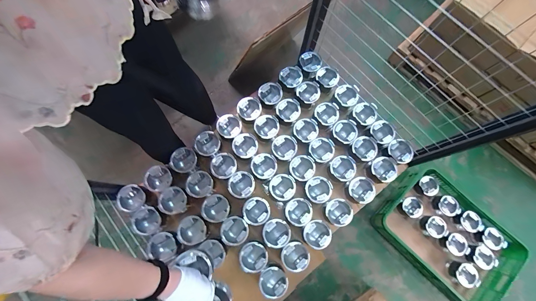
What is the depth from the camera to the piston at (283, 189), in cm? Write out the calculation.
Opposite edges: (268, 188), (296, 188)
Physical span across the view ≈ 10.7 cm
Span in the image = 296 - 268 = 28 px
Focal length ≈ 230 px
Distance = focal length · physical span / span in the image = 230 · 10.7 / 28 = 87.9 cm
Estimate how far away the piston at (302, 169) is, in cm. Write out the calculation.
Opposite edges: (288, 168), (315, 168)
Physical span across the view ≈ 10.5 cm
Span in the image = 315 - 288 = 27 px
Distance = focal length · physical span / span in the image = 230 · 10.5 / 27 = 89.4 cm
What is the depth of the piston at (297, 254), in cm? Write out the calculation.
Opposite edges: (295, 241), (295, 272)
Physical span across the view ≈ 11.5 cm
Span in the image = 272 - 241 = 31 px
Distance = focal length · physical span / span in the image = 230 · 11.5 / 31 = 85.3 cm
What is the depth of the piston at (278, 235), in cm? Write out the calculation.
Opposite edges: (276, 218), (276, 249)
Physical span across the view ≈ 11.4 cm
Span in the image = 249 - 218 = 31 px
Distance = focal length · physical span / span in the image = 230 · 11.4 / 31 = 84.6 cm
